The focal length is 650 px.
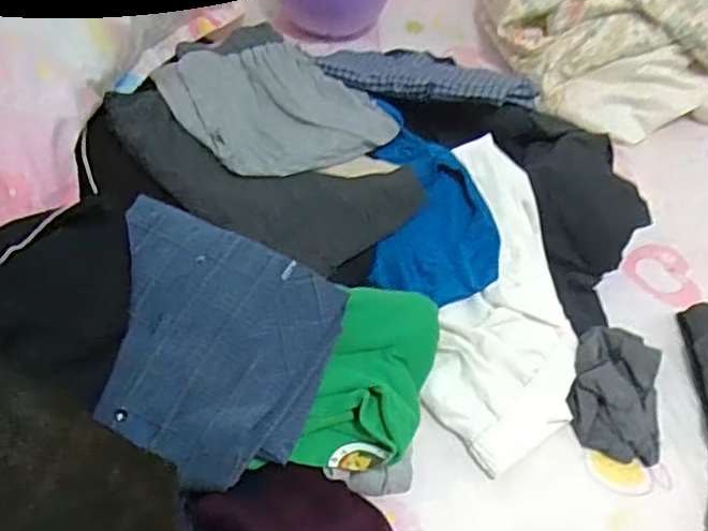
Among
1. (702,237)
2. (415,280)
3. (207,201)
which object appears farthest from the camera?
(702,237)

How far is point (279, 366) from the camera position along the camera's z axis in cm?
59.2

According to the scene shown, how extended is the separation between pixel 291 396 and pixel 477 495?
0.743 ft

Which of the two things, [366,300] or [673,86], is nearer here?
[366,300]

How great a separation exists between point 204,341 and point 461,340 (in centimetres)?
30.4

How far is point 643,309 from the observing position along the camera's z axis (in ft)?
2.74

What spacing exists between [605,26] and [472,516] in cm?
79.4

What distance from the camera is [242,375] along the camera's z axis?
59.0cm

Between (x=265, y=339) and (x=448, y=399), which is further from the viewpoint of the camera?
(x=448, y=399)

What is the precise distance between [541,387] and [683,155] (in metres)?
0.56

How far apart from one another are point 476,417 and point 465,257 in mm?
186

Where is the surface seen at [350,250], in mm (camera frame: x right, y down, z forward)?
(-4, -17, 724)

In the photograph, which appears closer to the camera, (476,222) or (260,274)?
(260,274)

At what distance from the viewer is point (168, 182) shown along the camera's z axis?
669 millimetres

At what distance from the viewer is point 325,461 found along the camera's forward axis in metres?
0.61

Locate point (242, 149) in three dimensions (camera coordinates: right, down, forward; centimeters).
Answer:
(-12.2, -12.8, 71.4)

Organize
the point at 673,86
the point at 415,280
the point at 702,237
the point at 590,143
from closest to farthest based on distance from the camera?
the point at 415,280
the point at 590,143
the point at 702,237
the point at 673,86

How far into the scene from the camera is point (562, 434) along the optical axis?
2.351ft

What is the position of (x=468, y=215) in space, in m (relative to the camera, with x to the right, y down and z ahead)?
(0.136, -0.060, 0.773)

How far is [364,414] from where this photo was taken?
603 millimetres

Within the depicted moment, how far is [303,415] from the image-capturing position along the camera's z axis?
1.957ft

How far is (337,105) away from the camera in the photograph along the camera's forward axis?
2.607 feet

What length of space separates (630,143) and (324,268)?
0.64m
